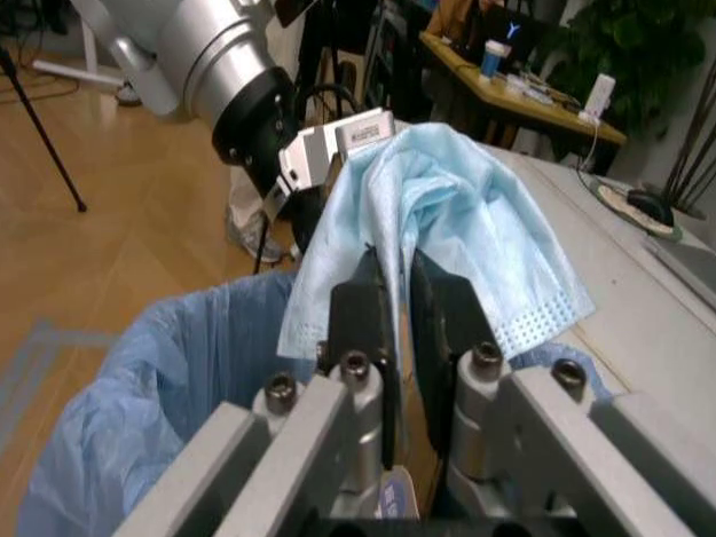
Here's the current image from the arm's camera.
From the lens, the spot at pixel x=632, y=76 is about two hundred forty centimetres away.
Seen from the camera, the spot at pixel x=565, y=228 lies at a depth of seventy-three centimetres.
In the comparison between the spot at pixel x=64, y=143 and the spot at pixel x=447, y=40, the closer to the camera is the spot at pixel x=64, y=143.
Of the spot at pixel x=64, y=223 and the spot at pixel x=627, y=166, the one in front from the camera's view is the spot at pixel x=64, y=223.
